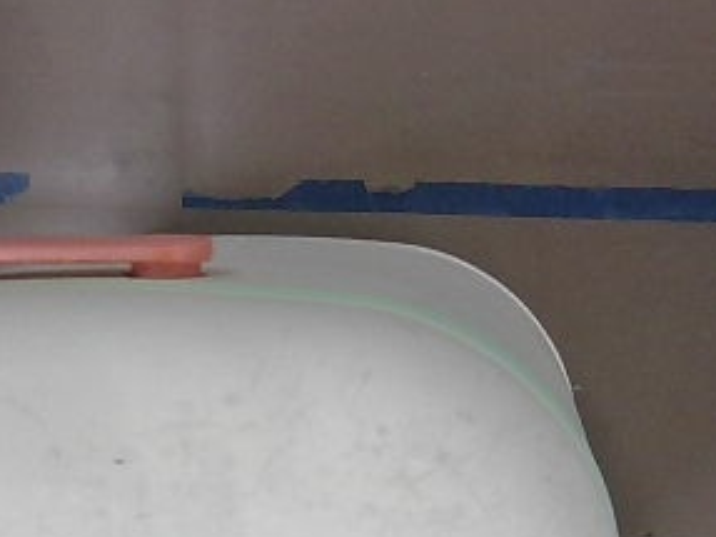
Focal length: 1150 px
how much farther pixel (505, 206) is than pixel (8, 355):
0.16m
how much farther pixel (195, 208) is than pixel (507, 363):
0.16m
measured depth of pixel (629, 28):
0.35m
